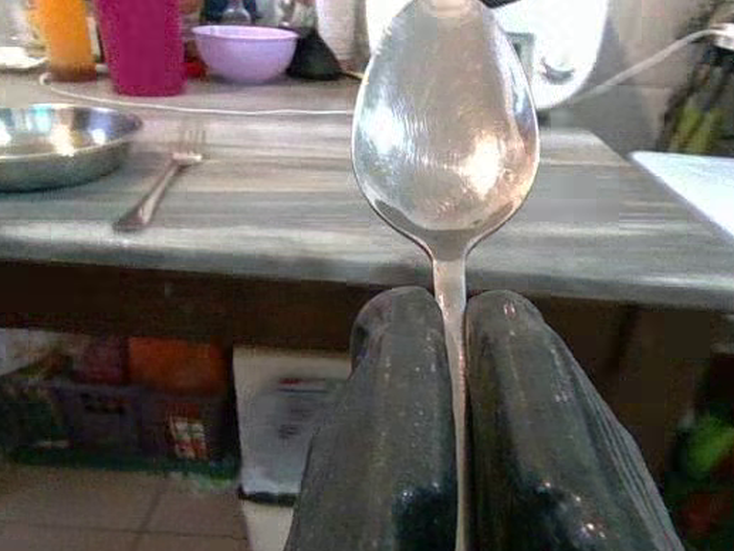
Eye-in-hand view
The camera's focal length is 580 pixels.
* **the spot at pixel (203,26) distance from viewpoint:** 86 cm
* **depth reading for the spot at pixel (611,333):** 37 cm
* **the spot at pixel (726,97) camera distance:** 77 cm
